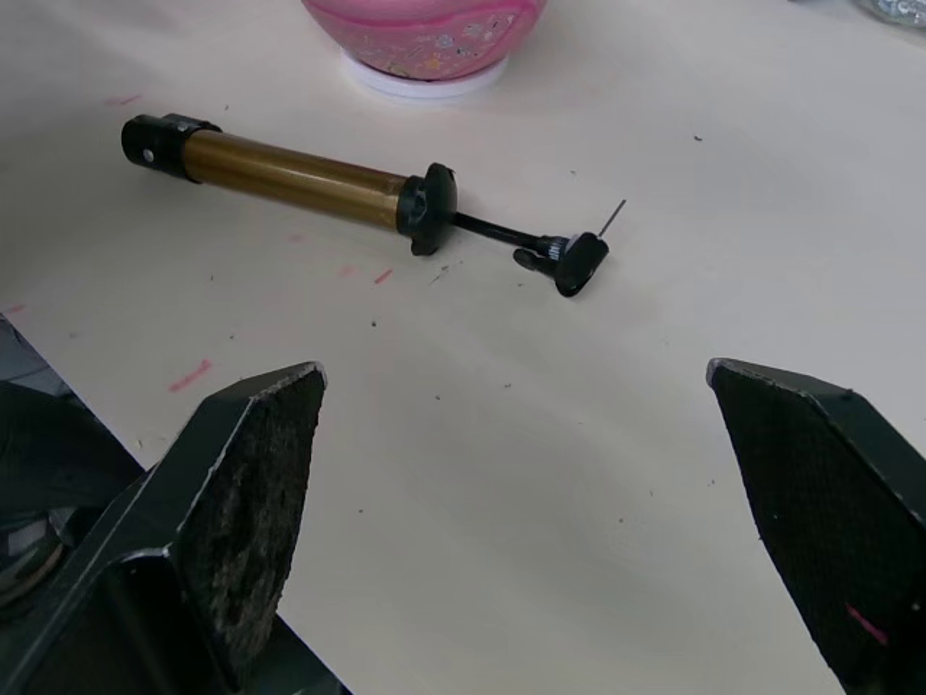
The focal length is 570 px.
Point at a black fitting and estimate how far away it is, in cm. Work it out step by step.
Location: (152, 141)
Edge pixels: (159, 170), (176, 114)
Size in the image = √((176 − 159)² + (170 − 114)²) = 59 px
Physical size ≈ 3.1 cm
Depth = focal length × physical size / size in the image = 570 × 3.1 / 59 = 29.9 cm
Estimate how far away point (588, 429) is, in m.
0.233
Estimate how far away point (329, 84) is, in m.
0.369
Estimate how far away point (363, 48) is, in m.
0.328
